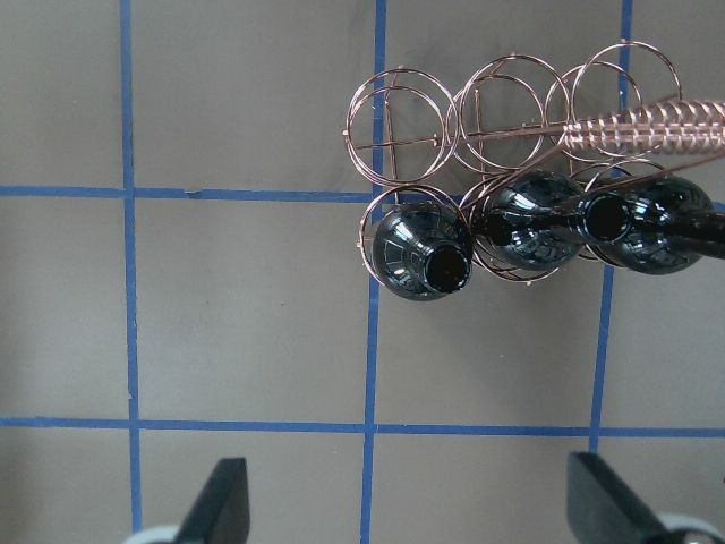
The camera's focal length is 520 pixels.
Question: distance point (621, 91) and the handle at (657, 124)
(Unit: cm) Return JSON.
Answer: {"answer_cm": 36.0}

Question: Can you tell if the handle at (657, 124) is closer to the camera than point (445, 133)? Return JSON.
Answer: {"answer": true}

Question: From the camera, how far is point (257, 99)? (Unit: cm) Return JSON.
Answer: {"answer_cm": 50.7}

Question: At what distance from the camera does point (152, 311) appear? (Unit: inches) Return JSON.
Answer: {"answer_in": 20.9}

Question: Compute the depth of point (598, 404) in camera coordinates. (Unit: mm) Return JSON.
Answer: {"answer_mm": 551}

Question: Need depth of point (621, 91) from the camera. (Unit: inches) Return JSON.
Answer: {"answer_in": 20.2}

